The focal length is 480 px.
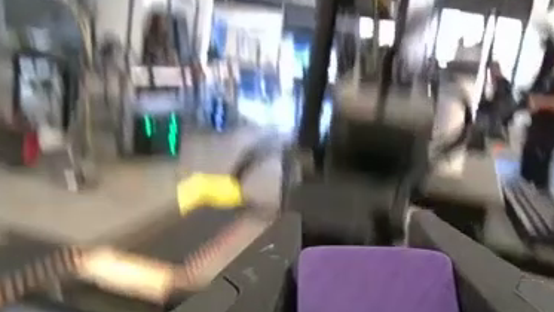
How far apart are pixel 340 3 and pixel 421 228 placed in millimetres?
1022

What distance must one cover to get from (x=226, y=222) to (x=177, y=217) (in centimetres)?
32.8

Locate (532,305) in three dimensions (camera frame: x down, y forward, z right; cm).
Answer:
(2.0, 6.3, 3.5)

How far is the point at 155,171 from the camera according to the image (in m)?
4.264

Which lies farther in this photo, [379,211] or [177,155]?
[177,155]

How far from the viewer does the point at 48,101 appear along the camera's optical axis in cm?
421.3

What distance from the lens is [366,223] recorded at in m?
0.217

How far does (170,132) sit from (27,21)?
150.9 cm

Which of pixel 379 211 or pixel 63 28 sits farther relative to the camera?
pixel 63 28

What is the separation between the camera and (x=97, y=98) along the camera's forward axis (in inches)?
181.71

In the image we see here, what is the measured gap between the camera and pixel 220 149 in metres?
5.208

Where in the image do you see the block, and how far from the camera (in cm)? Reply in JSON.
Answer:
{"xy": [376, 293], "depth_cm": 7.3}

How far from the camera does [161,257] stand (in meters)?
2.654

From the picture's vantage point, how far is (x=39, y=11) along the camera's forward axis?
405.6 centimetres

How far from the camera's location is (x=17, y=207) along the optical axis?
308.8 centimetres

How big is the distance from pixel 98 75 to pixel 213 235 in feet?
7.778

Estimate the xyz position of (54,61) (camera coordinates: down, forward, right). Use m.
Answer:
(-0.790, 4.164, -1.861)

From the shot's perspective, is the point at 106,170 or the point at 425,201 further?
the point at 106,170
